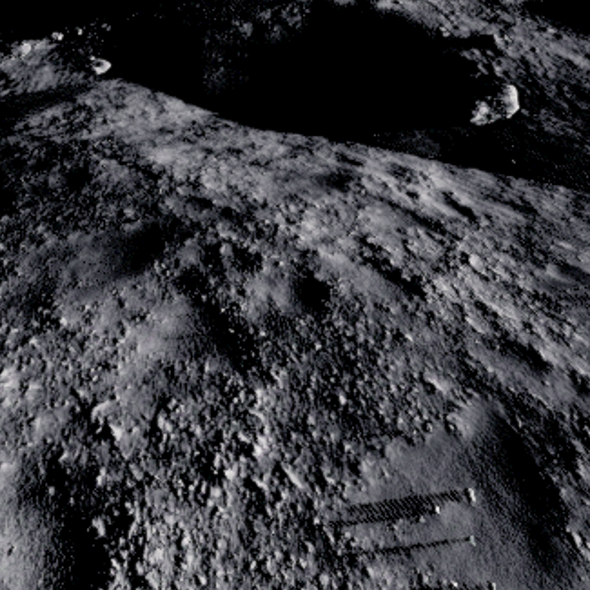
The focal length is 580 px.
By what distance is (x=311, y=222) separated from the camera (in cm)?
758

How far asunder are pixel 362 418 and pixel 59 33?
18.6 meters

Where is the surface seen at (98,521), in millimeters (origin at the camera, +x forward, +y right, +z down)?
(3849, -1266, 1404)

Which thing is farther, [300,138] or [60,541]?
[300,138]

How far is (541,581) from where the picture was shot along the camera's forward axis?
4190mm

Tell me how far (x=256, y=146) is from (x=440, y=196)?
3.68 meters

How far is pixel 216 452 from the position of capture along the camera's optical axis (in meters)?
4.46

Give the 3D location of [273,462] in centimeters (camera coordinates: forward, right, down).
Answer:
(452, -20, 116)

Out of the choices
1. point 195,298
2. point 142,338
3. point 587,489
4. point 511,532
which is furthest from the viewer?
point 195,298

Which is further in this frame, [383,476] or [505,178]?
[505,178]

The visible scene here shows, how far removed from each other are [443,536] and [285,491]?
1.03 meters

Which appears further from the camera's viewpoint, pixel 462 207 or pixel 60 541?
pixel 462 207

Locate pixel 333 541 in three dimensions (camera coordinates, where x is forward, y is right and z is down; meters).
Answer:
(4.14, 0.20, 1.52)

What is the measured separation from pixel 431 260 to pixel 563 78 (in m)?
12.4

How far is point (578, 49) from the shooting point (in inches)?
759

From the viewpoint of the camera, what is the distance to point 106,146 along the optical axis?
962 centimetres

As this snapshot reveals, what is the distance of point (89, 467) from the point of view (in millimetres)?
4116

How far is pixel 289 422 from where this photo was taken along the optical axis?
4839 mm

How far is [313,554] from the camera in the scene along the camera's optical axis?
405 cm

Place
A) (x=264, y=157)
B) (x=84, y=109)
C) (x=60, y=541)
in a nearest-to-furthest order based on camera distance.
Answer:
(x=60, y=541), (x=264, y=157), (x=84, y=109)

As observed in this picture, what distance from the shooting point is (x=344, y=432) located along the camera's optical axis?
484 centimetres

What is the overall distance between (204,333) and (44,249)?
88.4 inches

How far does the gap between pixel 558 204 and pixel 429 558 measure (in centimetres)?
736
